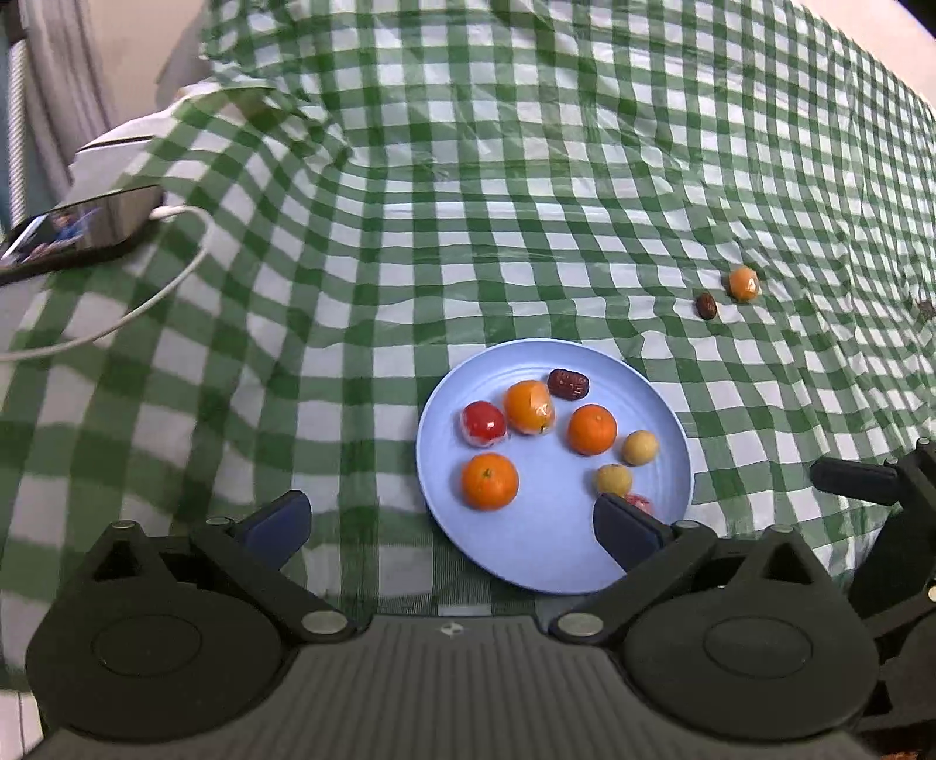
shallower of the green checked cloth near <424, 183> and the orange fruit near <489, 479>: The orange fruit
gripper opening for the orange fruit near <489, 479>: 0.036 m
